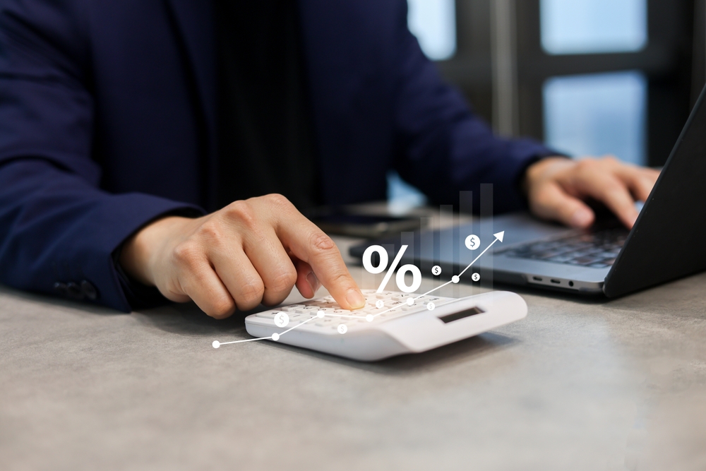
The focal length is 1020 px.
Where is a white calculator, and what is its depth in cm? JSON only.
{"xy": [385, 323], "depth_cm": 52.1}
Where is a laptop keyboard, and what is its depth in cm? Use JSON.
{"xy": [575, 248], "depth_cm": 71.4}
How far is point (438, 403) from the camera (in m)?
0.490
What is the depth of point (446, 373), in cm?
52.1
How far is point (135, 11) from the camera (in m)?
0.908
